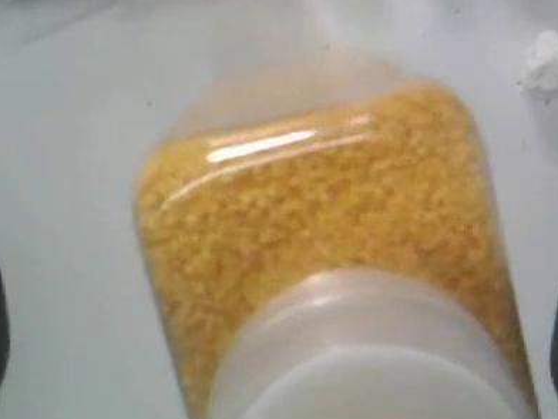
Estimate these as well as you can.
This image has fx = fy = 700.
the spot at pixel [125, 267] depth (from camera) (inches): 10
the spot at pixel [477, 49] depth (from camera) (inches): 9
the spot at pixel [128, 20] depth (from camera) (inches): 9
the spot at pixel [138, 97] depth (from camera) (inches): 9
the spot at pixel [231, 43] depth (from camera) (inches): 9
the spot at pixel [12, 415] depth (from camera) (inches): 10
